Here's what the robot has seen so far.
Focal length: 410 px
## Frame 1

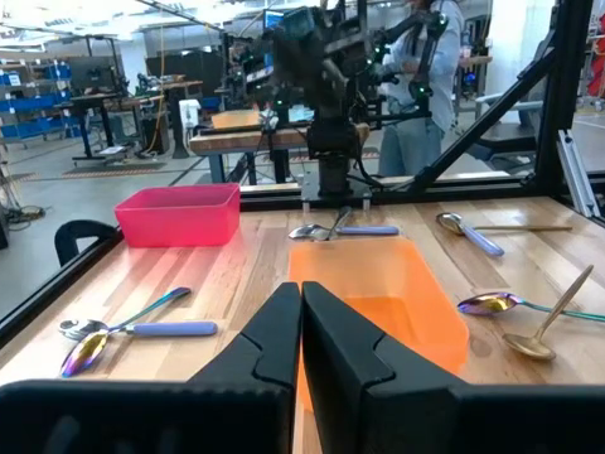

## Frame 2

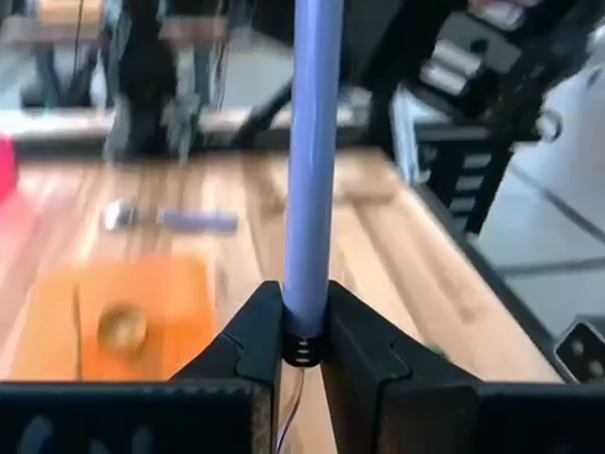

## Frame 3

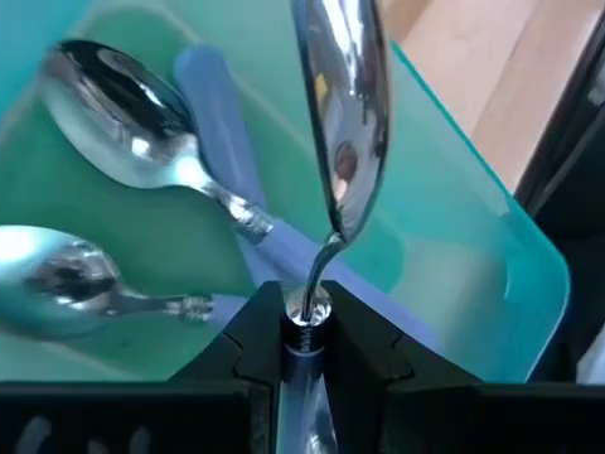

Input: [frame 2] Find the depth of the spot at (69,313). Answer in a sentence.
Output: The estimated depth of the spot at (69,313) from the camera is 31.2 centimetres.
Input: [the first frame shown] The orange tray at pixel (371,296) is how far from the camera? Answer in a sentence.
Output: The distance between the lens and the orange tray at pixel (371,296) is 45.9 centimetres.
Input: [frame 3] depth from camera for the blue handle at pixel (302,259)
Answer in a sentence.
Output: The depth of the blue handle at pixel (302,259) is 15.0 centimetres.
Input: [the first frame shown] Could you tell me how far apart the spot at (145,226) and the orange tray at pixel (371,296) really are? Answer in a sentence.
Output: The Euclidean distance from the spot at (145,226) to the orange tray at pixel (371,296) measures 37.4 centimetres.
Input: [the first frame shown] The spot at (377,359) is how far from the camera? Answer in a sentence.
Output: From the lens, the spot at (377,359) is about 6.6 centimetres away.
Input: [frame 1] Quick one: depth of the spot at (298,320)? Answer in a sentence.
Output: The z-distance from the camera to the spot at (298,320) is 8.0 centimetres.
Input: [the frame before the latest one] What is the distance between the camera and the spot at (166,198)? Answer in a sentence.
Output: Along the camera's viewing axis, the spot at (166,198) is 51.2 centimetres out.
